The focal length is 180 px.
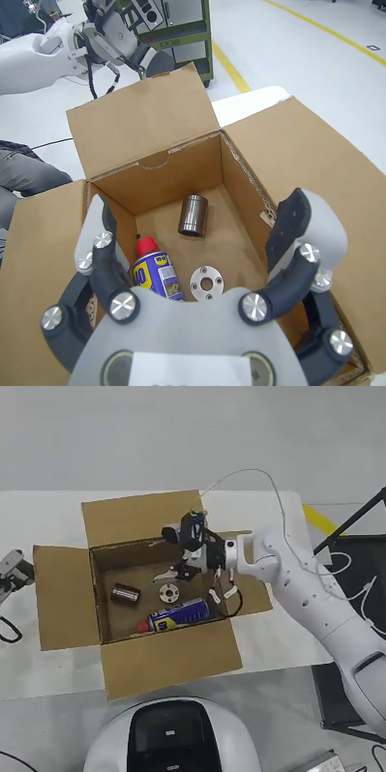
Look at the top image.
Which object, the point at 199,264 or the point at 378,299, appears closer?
the point at 378,299

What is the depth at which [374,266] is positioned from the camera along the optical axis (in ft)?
0.461

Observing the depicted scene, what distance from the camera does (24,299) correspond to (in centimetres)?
19.4

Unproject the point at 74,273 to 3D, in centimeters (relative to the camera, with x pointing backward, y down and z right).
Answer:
(-20.2, 9.4, -13.8)

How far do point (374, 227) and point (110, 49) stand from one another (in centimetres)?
41.1

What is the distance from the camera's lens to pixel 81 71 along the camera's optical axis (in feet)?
1.048

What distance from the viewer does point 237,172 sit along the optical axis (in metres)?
0.262

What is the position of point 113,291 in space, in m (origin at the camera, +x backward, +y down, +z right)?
(-0.066, 0.037, -0.030)

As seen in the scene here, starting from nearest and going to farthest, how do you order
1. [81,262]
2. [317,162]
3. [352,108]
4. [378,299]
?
[81,262]
[378,299]
[317,162]
[352,108]

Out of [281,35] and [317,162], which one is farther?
[281,35]

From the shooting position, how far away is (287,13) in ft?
7.798

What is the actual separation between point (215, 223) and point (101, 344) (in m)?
0.315

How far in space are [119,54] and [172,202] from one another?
0.288m

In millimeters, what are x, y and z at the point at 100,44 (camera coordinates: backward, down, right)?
(-251, -228, -143)

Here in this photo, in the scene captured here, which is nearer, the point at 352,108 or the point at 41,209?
the point at 41,209

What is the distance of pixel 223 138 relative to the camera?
262mm

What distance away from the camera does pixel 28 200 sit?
0.267 meters

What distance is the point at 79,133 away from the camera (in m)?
0.277

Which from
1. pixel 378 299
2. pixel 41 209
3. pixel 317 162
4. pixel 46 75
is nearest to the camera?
pixel 378 299

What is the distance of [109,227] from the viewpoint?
9.3cm

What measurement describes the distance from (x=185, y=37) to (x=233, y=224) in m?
1.525

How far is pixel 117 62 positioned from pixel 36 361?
16.06 inches

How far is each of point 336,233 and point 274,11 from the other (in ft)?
13.071
